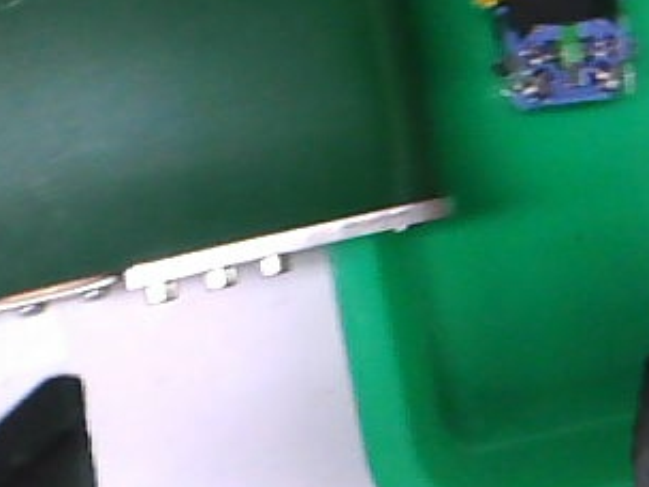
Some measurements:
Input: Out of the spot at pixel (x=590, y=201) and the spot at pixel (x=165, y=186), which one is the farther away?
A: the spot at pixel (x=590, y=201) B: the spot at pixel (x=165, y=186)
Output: A
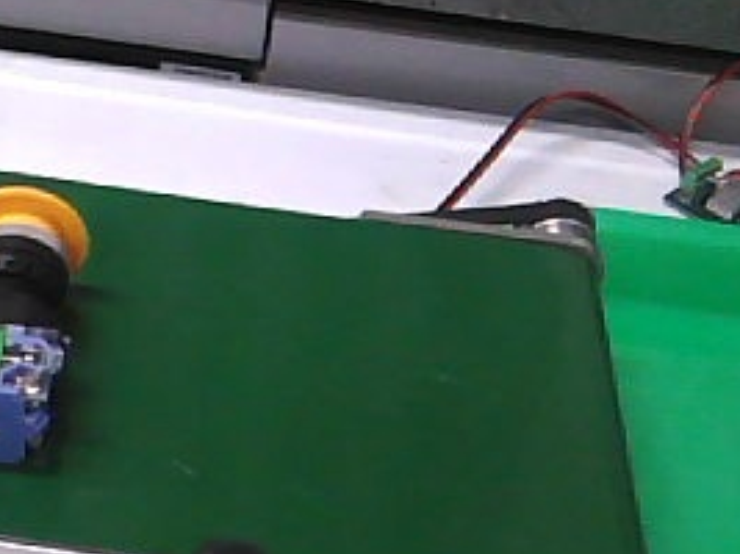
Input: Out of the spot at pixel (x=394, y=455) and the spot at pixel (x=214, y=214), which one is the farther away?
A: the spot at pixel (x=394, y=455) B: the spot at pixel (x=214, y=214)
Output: B
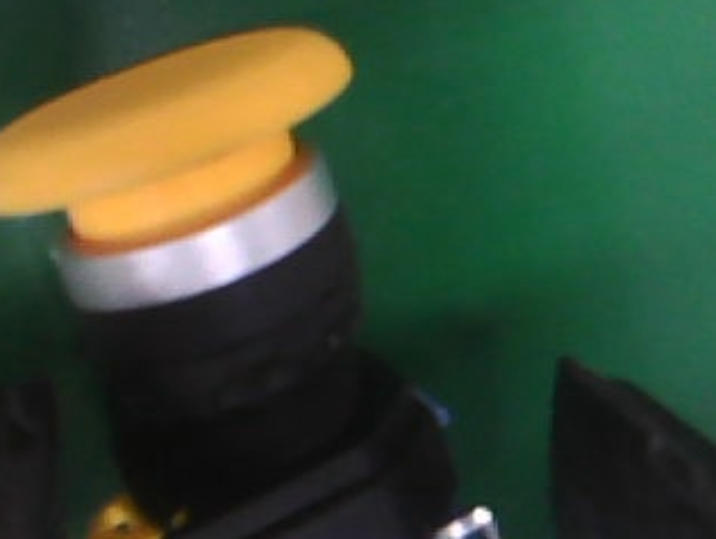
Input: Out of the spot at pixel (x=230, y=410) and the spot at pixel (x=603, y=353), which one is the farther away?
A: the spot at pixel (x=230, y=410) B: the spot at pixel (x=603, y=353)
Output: B
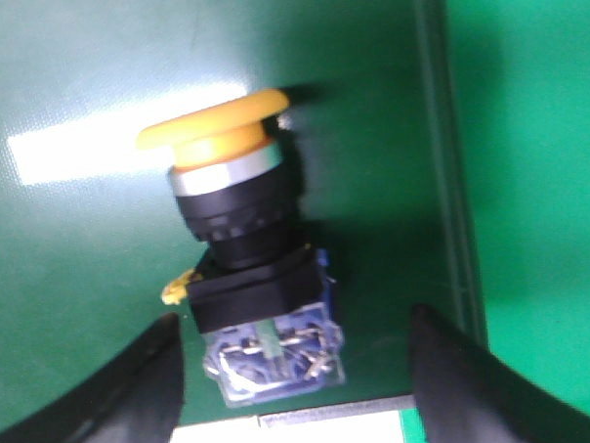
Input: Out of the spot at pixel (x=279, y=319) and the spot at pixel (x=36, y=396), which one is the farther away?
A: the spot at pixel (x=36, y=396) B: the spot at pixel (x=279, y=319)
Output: A
